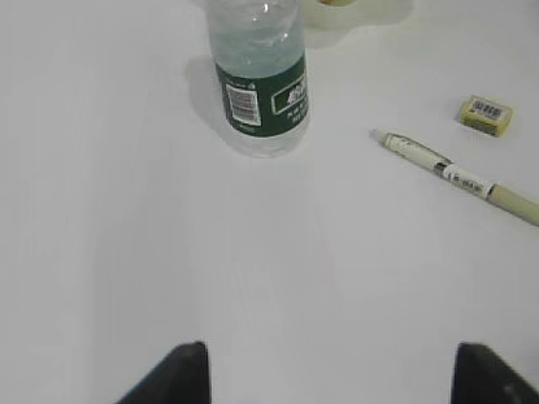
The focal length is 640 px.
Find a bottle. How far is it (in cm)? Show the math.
Location: (255, 21)
Edge pixels: (210, 47), (301, 36)
Span in the image = sqrt((301 - 210)^2 + (47 - 36)^2) = 92 px
Actual span: about 5.6 cm
Distance = focal length * actual span / span in the image = 640 * 5.6 / 92 = 39.0 cm
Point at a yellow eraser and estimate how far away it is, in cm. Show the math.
Location: (483, 114)
Edge pixels: (461, 108), (508, 123)
Span in the image = sqrt((508 - 461)^2 + (123 - 108)^2) = 49 px
Actual span: about 3.4 cm
Distance = focal length * actual span / span in the image = 640 * 3.4 / 49 = 44.4 cm
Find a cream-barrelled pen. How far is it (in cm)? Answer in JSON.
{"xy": [498, 195], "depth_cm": 42.0}
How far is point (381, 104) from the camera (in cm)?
48.1
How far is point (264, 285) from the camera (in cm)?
39.5
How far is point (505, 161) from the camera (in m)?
0.444
